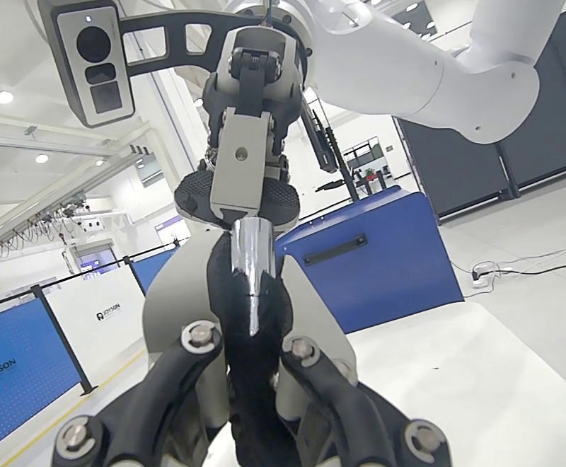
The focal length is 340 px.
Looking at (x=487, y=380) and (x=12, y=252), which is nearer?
(x=487, y=380)

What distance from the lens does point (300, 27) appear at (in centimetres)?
23.6

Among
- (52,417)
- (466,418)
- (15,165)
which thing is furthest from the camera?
(15,165)

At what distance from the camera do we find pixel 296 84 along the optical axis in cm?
18.3

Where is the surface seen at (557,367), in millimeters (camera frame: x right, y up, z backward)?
(960, -465, -1178)

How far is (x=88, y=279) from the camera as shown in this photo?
3743 mm

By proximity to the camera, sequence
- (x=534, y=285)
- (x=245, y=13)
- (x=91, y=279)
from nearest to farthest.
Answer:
(x=245, y=13) < (x=534, y=285) < (x=91, y=279)

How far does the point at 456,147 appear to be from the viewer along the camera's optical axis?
3778mm

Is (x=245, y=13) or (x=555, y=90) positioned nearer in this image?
(x=245, y=13)

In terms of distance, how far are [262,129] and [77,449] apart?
13.7cm

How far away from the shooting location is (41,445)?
2223 millimetres

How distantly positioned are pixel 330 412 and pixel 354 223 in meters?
0.662

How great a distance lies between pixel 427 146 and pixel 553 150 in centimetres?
118.6

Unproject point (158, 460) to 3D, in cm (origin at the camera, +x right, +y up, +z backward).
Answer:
(-2.4, -4.4, -5.9)

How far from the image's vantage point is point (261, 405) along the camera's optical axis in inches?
4.06

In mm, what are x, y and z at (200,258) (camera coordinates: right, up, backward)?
(-28, -9, -115)

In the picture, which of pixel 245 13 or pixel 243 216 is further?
pixel 245 13

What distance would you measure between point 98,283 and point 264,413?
4.363 m

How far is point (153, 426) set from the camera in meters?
0.065

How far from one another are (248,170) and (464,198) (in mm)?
4244

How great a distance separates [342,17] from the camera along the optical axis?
11.93 inches

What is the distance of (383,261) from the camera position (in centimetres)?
71.0

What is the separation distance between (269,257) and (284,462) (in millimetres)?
69
